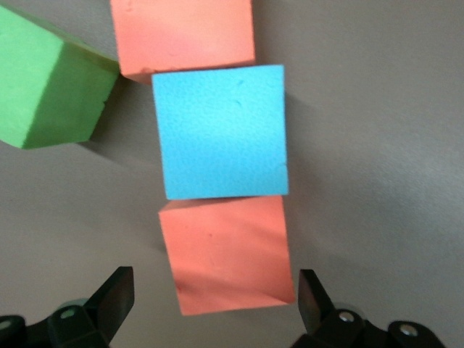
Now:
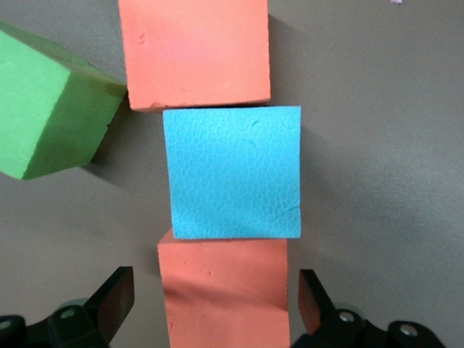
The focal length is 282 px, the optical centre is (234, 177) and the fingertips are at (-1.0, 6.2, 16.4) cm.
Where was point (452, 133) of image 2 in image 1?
[440, 97]
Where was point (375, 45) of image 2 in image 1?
[361, 12]
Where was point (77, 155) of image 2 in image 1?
[75, 129]
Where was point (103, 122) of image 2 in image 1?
[99, 98]
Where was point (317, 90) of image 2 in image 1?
[305, 59]
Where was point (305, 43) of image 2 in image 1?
[292, 14]
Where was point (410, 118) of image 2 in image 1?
[398, 84]
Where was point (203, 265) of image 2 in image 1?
[202, 227]
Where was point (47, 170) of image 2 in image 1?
[46, 141]
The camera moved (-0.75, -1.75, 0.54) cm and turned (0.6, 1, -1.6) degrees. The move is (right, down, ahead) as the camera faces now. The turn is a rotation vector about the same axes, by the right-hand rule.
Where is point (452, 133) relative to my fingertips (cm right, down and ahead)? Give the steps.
Match in image 1: (440, 97)
Lens distortion: small
Corrected for the turn = (440, 97) rotated by (-0.6, -1, 1.6) degrees = (434, 107)
Disparity in y = 107 - 133 = -26 px
Pixels from centre = 107 - 177 = -70 px
Depth = (focal length * move down - pixels from centre * move ahead) / disparity = (282 * (-1.75) - (-70) * 0.54) / (-26) = (-493.5 - (-37.8)) / (-26) = -455.7 / (-26) = 17.5 cm
Right of the camera ~ 13.7 cm
Down from the camera ~ -2.8 cm
Offset = (right, down, depth) - fingertips = (13.7, -2.8, 17.5) - (-1.0, 6.2, 16.4) = (14.7, -9.0, 1.1) cm
Between the fingers? no
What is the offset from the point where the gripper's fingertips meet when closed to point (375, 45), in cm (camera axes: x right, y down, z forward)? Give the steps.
Match in image 1: (361, 12)
Lens distortion: small
Corrected for the turn = (361, 12) rotated by (-0.6, -1, 1.6) degrees = (359, 21)
Disparity in y = 21 - 45 = -24 px
Pixels from centre = 21 - 177 = -156 px
Depth = (focal length * move down - pixels from centre * move ahead) / disparity = (282 * (-1.75) - (-156) * 0.54) / (-24) = (-493.5 - (-84.24)) / (-24) = -409.26 / (-24) = 17.1 cm
Right of the camera ~ 8.7 cm
Down from the camera ~ -8.1 cm
Offset = (right, down, depth) - fingertips = (8.7, -8.1, 17.1) - (-1.0, 6.2, 16.4) = (9.7, -14.3, 0.7) cm
Between the fingers? no
